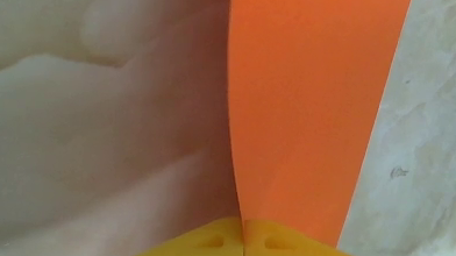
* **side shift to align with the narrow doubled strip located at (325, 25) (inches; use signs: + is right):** +0.8
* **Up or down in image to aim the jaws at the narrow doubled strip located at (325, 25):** up
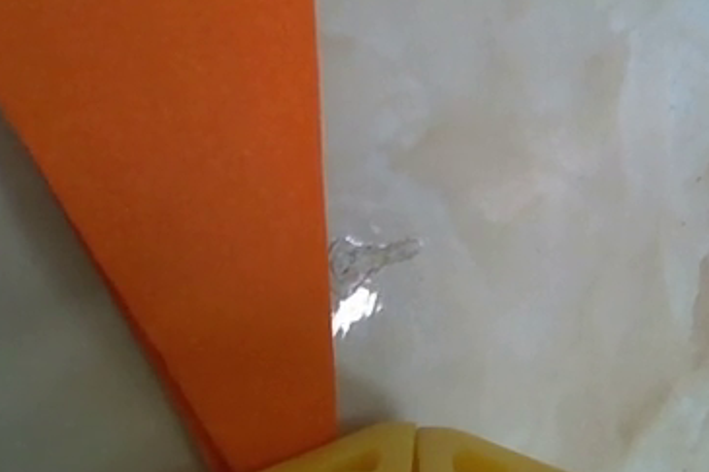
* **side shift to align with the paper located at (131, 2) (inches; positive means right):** -1.0
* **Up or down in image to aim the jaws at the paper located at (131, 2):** up
